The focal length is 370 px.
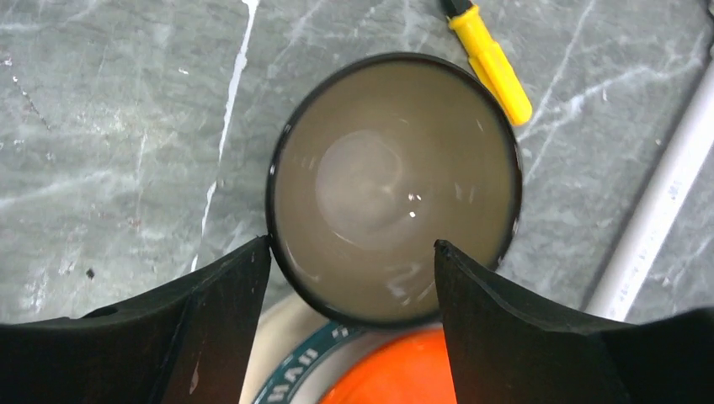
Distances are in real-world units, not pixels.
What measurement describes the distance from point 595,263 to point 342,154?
9.66 inches

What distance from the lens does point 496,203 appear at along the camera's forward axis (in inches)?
6.98

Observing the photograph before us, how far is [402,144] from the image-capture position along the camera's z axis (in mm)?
195

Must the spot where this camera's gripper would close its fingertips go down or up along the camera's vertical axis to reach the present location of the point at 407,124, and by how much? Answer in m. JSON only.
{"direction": "up", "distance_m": 0.058}

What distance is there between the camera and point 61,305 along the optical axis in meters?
0.178

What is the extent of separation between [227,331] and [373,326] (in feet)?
0.271

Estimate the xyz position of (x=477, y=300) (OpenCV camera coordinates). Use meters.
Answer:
(0.028, 0.024, 0.088)

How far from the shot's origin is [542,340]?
5.6cm

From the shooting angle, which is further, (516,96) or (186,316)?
(516,96)

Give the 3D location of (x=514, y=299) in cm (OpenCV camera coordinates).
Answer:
(3.5, 2.3, 8.5)

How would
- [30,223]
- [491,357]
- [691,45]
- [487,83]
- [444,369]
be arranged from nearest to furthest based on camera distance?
[491,357] < [30,223] < [444,369] < [487,83] < [691,45]

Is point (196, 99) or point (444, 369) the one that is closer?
point (196, 99)

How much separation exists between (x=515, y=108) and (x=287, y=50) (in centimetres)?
14.6

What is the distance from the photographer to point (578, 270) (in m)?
0.296

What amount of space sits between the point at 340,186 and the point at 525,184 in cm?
14.9

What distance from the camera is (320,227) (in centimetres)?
18.6

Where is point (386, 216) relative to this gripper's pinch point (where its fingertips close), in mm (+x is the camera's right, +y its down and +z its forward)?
(18, -10, 50)

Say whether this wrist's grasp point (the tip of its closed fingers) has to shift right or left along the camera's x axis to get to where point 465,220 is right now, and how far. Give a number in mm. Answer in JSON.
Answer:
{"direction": "right", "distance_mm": 58}

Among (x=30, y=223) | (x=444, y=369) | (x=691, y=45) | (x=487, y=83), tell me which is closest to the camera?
(x=30, y=223)

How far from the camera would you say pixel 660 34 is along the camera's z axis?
28.9cm

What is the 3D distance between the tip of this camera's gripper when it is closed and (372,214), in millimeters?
52

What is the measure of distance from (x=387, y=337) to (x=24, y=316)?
179 mm

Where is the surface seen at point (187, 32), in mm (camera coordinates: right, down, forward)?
(-87, -83, 179)

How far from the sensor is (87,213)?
0.176 m

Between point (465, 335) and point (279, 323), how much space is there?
0.420ft

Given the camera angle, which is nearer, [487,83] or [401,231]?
[401,231]

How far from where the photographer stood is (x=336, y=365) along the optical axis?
19.6cm
